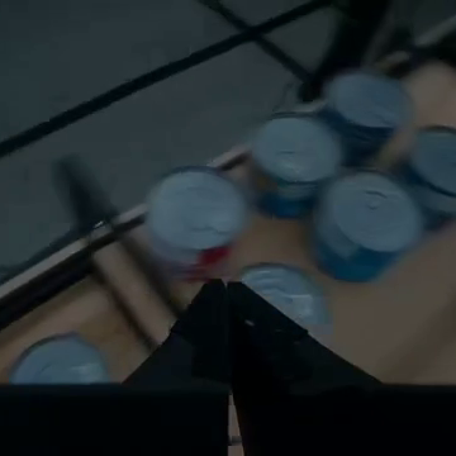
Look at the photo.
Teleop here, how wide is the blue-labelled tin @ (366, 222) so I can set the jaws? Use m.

About 0.100 meters.

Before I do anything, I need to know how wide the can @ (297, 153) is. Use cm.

About 8.1 centimeters.

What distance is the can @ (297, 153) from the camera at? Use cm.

About 38.2 centimeters.

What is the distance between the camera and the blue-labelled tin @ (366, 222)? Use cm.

About 34.5 centimeters.

